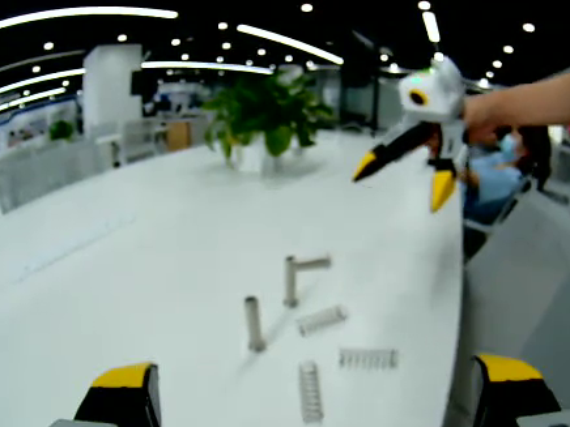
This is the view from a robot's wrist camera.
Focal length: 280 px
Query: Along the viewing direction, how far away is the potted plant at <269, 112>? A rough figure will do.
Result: The potted plant at <269, 112> sits about 28 inches away.
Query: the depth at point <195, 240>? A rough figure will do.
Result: Close to 17 inches.
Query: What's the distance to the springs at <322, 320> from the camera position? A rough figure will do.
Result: Close to 11 inches.
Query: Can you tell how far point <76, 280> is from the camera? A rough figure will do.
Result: 12 inches or so.
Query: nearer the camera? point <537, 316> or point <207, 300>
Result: That would be point <537, 316>.
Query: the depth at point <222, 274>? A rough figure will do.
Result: About 14 inches from the camera.
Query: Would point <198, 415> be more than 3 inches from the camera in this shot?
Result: Yes
